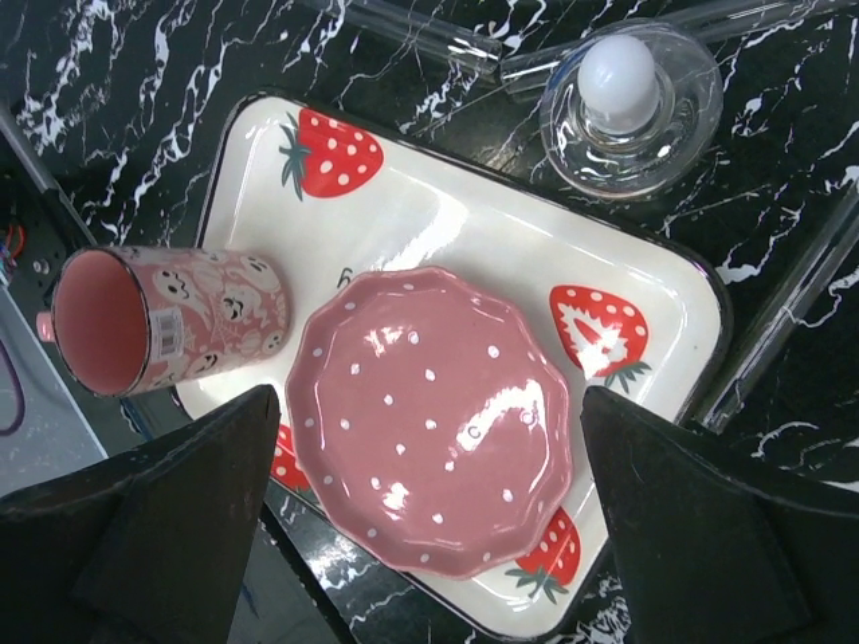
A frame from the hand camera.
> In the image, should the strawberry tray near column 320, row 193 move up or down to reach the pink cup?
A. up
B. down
B. down
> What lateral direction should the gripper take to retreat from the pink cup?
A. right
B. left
A. right
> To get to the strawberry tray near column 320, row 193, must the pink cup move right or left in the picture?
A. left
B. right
B. right
